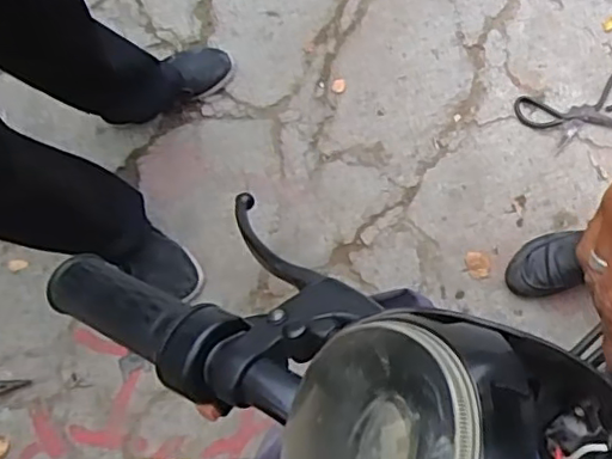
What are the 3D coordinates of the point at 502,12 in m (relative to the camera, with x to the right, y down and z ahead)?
(0.389, -0.433, 1.244)

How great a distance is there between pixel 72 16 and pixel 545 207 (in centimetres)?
81.6

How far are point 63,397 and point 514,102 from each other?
941 millimetres

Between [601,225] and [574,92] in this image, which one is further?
[574,92]

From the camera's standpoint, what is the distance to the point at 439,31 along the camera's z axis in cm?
126.1

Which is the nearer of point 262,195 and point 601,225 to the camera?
point 601,225

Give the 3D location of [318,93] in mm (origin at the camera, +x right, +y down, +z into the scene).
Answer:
(25, -263, 1279)

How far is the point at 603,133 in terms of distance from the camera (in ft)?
3.817

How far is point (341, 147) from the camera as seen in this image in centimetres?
125.0

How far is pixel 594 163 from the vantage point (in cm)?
116.0

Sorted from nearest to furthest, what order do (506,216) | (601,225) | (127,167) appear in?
(601,225), (506,216), (127,167)

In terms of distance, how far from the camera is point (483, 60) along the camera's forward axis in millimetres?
1235

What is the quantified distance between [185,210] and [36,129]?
1.256 feet

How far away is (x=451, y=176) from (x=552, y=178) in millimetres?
189

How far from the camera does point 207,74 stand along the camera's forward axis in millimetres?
1285

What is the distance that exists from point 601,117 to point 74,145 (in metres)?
1.004

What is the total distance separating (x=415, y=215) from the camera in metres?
1.203

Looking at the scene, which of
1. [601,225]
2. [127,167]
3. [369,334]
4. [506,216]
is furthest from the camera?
[127,167]

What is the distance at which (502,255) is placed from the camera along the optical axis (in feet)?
3.819

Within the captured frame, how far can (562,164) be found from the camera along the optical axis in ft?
3.831

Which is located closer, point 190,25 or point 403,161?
point 403,161

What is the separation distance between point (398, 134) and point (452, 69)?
170mm

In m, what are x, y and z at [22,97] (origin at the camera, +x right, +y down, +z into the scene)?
(-0.527, -0.257, 1.359)
